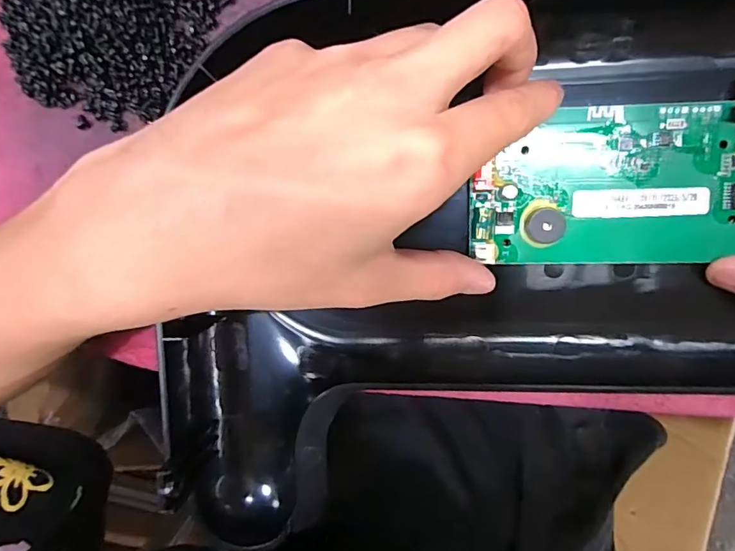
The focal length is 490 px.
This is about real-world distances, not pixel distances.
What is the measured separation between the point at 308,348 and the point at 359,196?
9.9 cm

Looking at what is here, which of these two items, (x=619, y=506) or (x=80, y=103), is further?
(x=619, y=506)

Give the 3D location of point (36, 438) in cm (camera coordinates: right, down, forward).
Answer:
(-17.5, 8.5, 25.9)

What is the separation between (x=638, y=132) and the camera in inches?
7.34

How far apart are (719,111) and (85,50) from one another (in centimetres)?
24.8

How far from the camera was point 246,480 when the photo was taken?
8.28 inches

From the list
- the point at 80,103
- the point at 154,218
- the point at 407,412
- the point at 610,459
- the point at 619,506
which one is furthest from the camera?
the point at 619,506

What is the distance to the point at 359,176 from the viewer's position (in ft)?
0.42

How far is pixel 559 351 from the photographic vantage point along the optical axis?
20.4cm

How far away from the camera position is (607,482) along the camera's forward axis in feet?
1.29

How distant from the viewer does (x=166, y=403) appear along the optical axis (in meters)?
0.18

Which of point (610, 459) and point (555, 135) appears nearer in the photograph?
point (555, 135)

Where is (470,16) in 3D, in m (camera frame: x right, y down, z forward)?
(0.030, -0.075, 0.141)

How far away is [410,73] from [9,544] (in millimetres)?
253

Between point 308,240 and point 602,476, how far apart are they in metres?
0.37

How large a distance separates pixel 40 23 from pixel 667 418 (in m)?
0.56

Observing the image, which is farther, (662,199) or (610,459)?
(610,459)

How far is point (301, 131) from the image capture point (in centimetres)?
12.9

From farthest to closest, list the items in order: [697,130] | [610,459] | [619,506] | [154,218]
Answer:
[619,506] > [610,459] > [697,130] > [154,218]

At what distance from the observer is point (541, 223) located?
0.19 meters

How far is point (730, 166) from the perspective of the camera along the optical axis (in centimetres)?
18.5

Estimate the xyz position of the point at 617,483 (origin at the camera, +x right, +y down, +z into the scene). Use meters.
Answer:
(0.196, 0.162, 0.395)
